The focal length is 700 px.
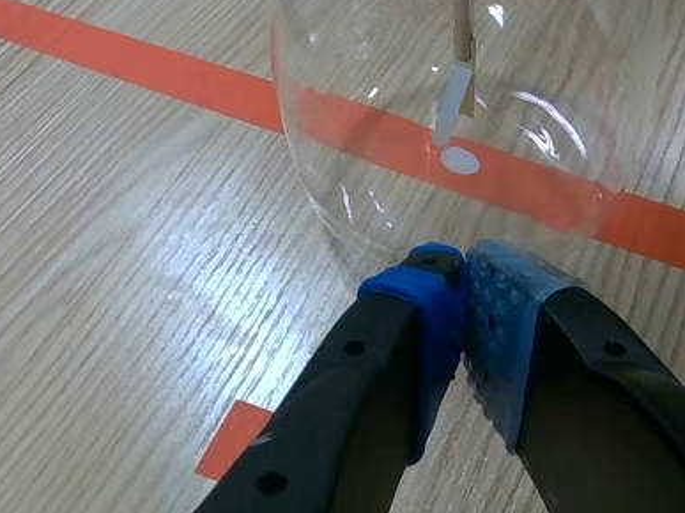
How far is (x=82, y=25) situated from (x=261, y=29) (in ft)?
0.232

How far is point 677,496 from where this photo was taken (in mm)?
80

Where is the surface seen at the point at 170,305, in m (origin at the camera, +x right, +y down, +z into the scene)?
(-0.047, 0.014, 0.199)

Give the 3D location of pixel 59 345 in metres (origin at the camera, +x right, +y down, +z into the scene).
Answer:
(-0.076, 0.024, 0.197)

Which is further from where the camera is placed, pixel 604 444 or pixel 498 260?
pixel 498 260

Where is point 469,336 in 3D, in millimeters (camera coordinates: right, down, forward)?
(27, 17, 144)

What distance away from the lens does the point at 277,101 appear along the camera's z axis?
0.779 feet

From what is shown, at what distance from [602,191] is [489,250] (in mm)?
76

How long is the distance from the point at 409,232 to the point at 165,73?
0.115 metres

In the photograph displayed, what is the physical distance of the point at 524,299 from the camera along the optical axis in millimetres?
119

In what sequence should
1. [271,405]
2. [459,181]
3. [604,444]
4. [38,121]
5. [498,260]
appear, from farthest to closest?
[38,121] → [459,181] → [271,405] → [498,260] → [604,444]

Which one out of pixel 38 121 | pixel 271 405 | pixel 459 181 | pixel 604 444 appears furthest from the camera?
pixel 38 121

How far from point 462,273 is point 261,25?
160mm

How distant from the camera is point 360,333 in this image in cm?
11.2

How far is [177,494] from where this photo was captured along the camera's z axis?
0.169 meters

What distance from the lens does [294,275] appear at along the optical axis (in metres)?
0.198

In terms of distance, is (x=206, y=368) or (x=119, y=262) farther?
(x=119, y=262)

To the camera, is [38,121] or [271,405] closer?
[271,405]

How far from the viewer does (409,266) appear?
136mm

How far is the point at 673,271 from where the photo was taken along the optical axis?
0.594 ft

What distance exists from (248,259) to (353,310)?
89 mm

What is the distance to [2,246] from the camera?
218mm

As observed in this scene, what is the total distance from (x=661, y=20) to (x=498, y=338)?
16.6 centimetres
